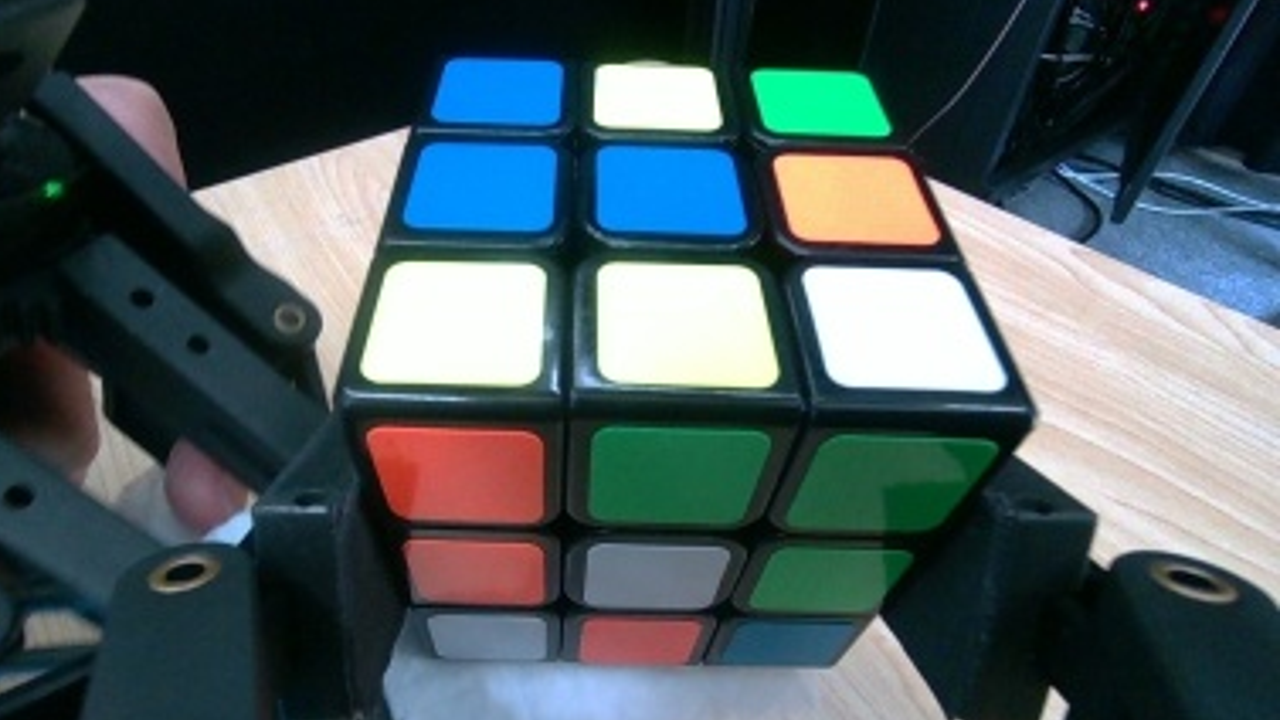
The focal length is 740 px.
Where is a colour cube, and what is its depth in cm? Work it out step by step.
Location: (684, 399)
Edges: (349, 352), (1021, 380)
Size in pixels = √((1021 − 349)² + (380 − 352)²) = 673 px
Real size ≈ 5.0 cm
Distance = focal length × real size ÷ size in pixels = 740 × 5.0 ÷ 673 = 5.5 cm
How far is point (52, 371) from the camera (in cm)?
12.6
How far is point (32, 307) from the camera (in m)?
0.102
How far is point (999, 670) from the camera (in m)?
0.067
